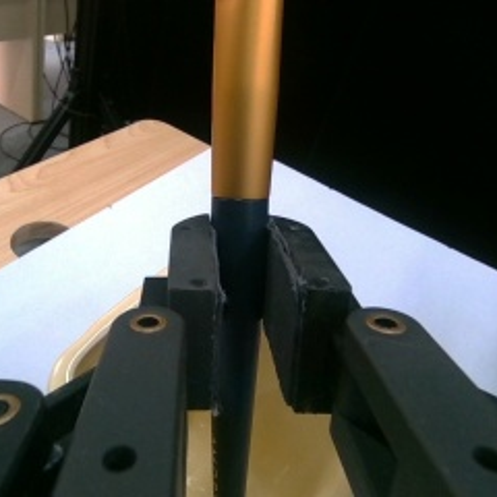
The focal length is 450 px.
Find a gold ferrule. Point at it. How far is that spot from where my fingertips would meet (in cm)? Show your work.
Where the fingertips would meet: at (233, 274), depth ≈ 11.2 cm
Gold ferrule: at (255, 98), depth ≈ 9.2 cm
Forward = object depth - fingertip depth = 9.2 - 11.2 = -2.0 cm
Right of the fingertips ≈ 0.3 cm
Down from the fingertips ≈ -3.7 cm
Total distance = √(forward² + right² + down²) = √((-2.0)² + 0.3² + (-3.7)²) = 4.2 cm
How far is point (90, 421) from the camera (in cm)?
5.4
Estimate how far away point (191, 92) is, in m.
1.25
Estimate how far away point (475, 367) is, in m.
0.31
